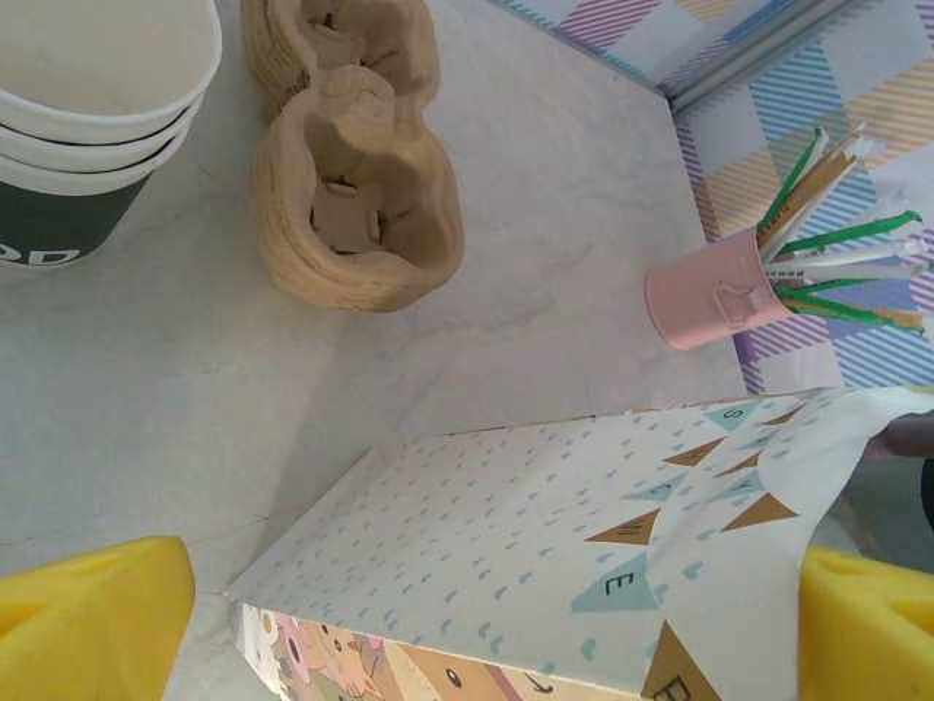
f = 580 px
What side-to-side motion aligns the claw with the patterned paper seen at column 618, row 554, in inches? 1.2 in to the right
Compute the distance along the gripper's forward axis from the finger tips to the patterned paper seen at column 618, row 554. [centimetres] 1.6 cm
